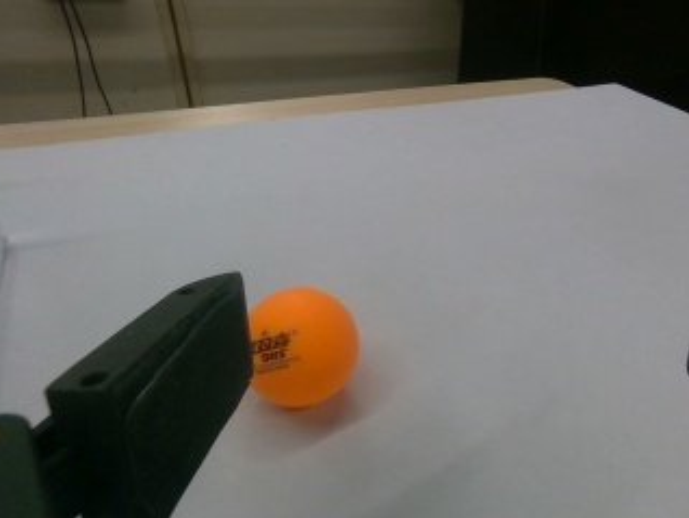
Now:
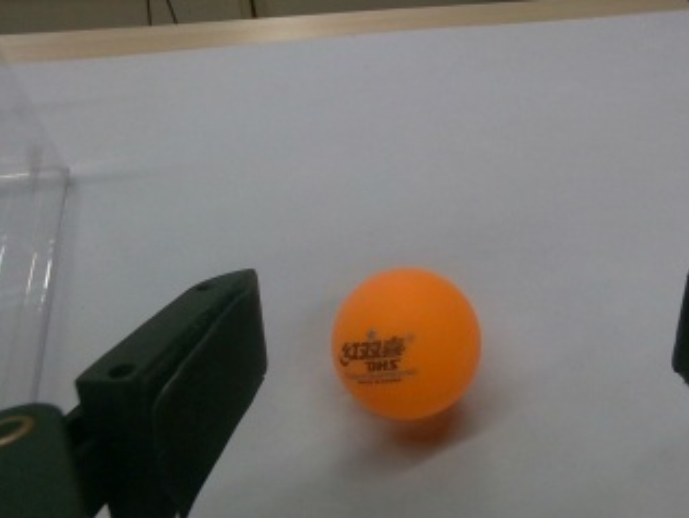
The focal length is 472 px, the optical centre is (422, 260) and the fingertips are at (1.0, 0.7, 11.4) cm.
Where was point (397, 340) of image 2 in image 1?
[284, 335]
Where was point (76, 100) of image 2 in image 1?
[17, 181]
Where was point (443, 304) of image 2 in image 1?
[324, 309]
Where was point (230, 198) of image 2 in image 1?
[157, 253]
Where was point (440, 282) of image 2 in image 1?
[325, 296]
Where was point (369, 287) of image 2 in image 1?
[266, 301]
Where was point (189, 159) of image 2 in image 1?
[121, 224]
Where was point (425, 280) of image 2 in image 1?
[311, 293]
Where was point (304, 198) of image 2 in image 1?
[223, 249]
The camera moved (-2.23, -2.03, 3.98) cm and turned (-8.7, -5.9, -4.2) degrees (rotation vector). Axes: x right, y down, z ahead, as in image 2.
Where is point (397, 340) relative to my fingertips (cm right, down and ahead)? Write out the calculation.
In image 1: (284, 335)
Lens distortion: small
Corrected for the turn = (284, 335) rotated by (8.7, 5.9, 4.2) degrees = (334, 254)
Disparity in y = 254 − 340 = -86 px
Pixels from centre = 254 − 260 = -6 px
Depth = (focal length × move down − pixels from centre × move ahead) ÷ disparity = (472 × (-2.03) − (-6) × 3.98) ÷ (-86) = (-958.16 − (-23.88)) ÷ (-86) = -934.28 ÷ (-86) = 10.9 cm
Right of the camera = (x − centre x) × depth ÷ focal length = (397 − 422) × 10.9 ÷ 472 = -0.6 cm
Down from the camera = (y − centre y) × depth ÷ focal length = (340 − 260) × 10.9 ÷ 472 = 1.8 cm
Offset = (right, down, depth) − fingertips = (-0.6, 1.8, 10.9) − (1.0, 0.7, 11.4) = (-1.6, 1.1, -0.5) cm
Would the fingertips close on that exact spot? yes
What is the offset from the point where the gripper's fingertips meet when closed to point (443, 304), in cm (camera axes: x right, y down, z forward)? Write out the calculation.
In image 1: (324, 309)
Lens distortion: small
Corrected for the turn = (324, 309) rotated by (8.7, 5.9, 4.2) degrees = (373, 232)
Disparity in y = 232 − 304 = -72 px
Pixels from centre = 232 − 260 = -28 px
Depth = (focal length × move down − pixels from centre × move ahead) ÷ disparity = (472 × (-2.03) − (-28) × 3.98) ÷ (-72) = (-958.16 − (-111.44)) ÷ (-72) = -846.72 ÷ (-72) = 11.8 cm
Right of the camera = (x − centre x) × depth ÷ focal length = (443 − 422) × 11.8 ÷ 472 = 0.5 cm
Down from the camera = (y − centre y) × depth ÷ focal length = (304 − 260) × 11.8 ÷ 472 = 1.1 cm
Offset = (right, down, depth) − fingertips = (0.5, 1.1, 11.8) − (1.0, 0.7, 11.4) = (-0.5, 0.4, 0.4) cm
Would the fingertips close on that exact spot? yes
